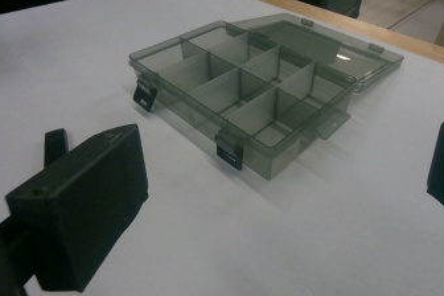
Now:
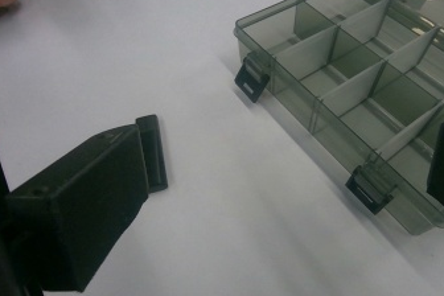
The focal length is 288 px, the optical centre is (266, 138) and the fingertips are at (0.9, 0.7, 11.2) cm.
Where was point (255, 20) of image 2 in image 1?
[147, 54]
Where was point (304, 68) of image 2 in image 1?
[188, 84]
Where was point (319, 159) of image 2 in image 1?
[199, 143]
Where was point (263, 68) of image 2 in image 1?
[151, 83]
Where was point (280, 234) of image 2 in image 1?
[166, 196]
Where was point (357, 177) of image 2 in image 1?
[218, 142]
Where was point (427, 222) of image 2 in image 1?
[268, 161]
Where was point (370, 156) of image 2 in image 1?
[223, 123]
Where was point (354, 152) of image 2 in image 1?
[214, 125]
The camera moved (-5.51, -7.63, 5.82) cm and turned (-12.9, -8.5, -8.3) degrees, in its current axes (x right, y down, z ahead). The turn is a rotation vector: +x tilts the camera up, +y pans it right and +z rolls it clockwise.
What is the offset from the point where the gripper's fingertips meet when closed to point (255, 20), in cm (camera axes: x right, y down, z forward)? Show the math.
In image 1: (147, 54)
Lens distortion: small
Corrected for the turn = (147, 54) rotated by (12.9, 8.5, 8.3) degrees = (204, -31)
Shift in x = 204 - 255 = -51 px
Pixels from centre = 204 - 266 = -62 px
Depth = (focal length * move right - pixels from centre * move ahead) / shift = (288 * (-5.51) - (-62) * 5.82) / (-51) = (-1586.88 - (-360.84)) / (-51) = -1226.04 / (-51) = 24.0 cm
Right of the camera = (x - centre x) * depth / focal length = (255 - 266) * 24.0 / 288 = -0.9 cm
Down from the camera = (y - centre y) * depth / focal length = (20 - 138) * 24.0 / 288 = -9.8 cm
From the fingertips = (right, down, depth) - fingertips = (-0.9, -9.8, 24.0) - (0.9, 0.7, 11.2) = (-1.8, -10.5, 12.8) cm
Would the fingertips close on that exact spot? no
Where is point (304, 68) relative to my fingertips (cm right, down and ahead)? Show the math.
In image 1: (188, 84)
Lens distortion: small
Corrected for the turn = (188, 84) rotated by (12.9, 8.5, 8.3) degrees = (242, 7)
Shift in x = 242 - 304 = -62 px
Pixels from centre = 242 - 266 = -24 px
Depth = (focal length * move right - pixels from centre * move ahead) / shift = (288 * (-5.51) - (-24) * 5.82) / (-62) = (-1586.88 - (-139.68)) / (-62) = -1447.2 / (-62) = 23.3 cm
Right of the camera = (x - centre x) * depth / focal length = (304 - 266) * 23.3 / 288 = 3.1 cm
Down from the camera = (y - centre y) * depth / focal length = (68 - 138) * 23.3 / 288 = -5.7 cm
From the fingertips = (right, down, depth) - fingertips = (3.1, -5.7, 23.3) - (0.9, 0.7, 11.2) = (2.2, -6.4, 12.1) cm
Would the fingertips close on that exact spot? no
